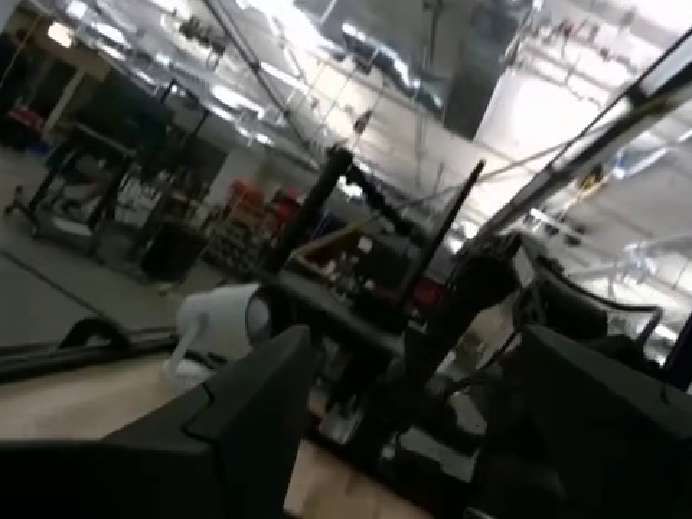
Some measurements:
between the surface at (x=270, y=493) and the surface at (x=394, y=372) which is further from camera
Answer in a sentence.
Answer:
Of the two, the surface at (x=270, y=493) and the surface at (x=394, y=372), the farther is the surface at (x=394, y=372).
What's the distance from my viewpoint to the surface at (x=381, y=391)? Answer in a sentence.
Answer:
The surface at (x=381, y=391) sits 74.2 cm from the camera.
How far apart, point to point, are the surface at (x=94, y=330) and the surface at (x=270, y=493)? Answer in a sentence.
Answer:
The straight-line distance between the surface at (x=94, y=330) and the surface at (x=270, y=493) is 66.7 cm.
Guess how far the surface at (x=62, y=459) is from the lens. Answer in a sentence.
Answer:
The depth of the surface at (x=62, y=459) is 3.6 cm.
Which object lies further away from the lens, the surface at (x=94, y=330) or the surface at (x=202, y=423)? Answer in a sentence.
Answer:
From the camera's viewpoint, the farther of the surface at (x=94, y=330) and the surface at (x=202, y=423) is the surface at (x=94, y=330).
